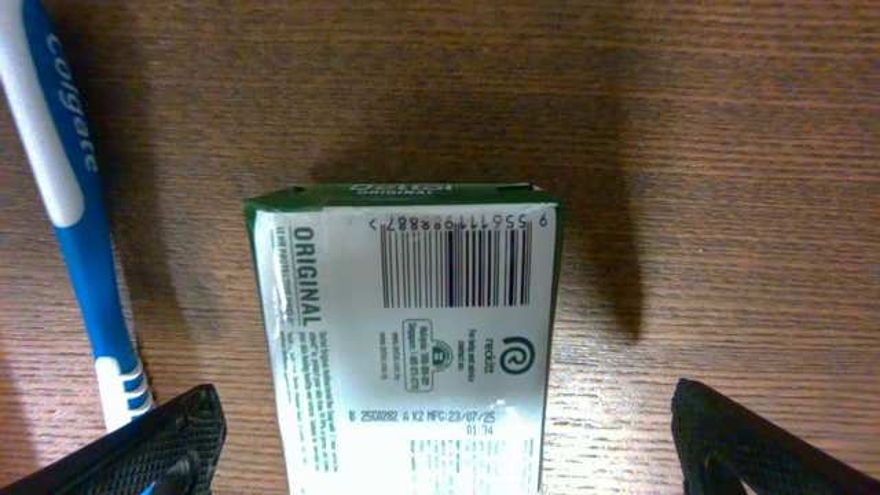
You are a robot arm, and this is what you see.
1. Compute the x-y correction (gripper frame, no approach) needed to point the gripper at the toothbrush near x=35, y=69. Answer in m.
It's 0.076 metres left and 0.067 metres up in the gripper's frame.
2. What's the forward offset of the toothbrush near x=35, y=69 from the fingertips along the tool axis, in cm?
1.8 centimetres ahead.
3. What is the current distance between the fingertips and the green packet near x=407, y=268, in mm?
I'd put it at 36 millimetres.
